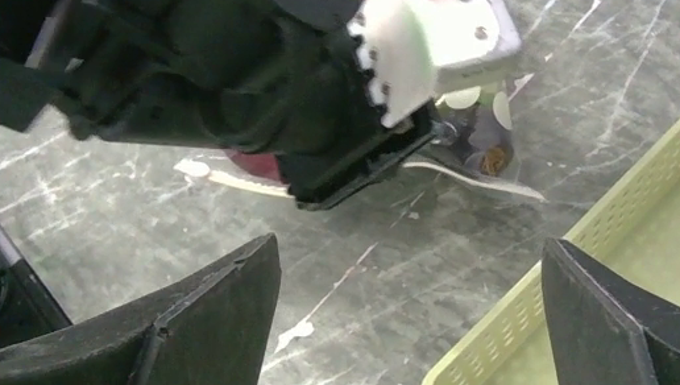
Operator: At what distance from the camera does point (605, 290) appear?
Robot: It's roughly 0.096 m from the lens.
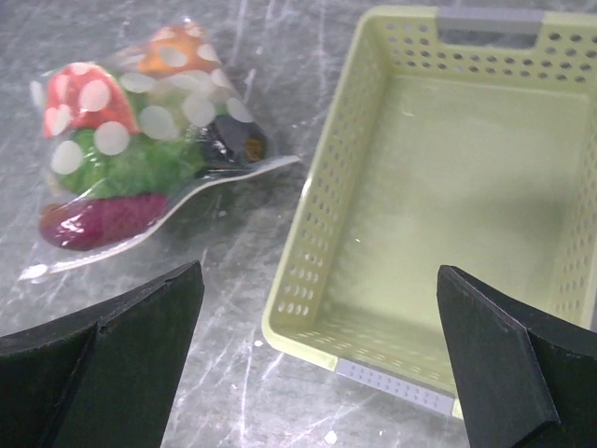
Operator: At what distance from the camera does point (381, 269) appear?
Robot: It's roughly 0.367 m from the lens.
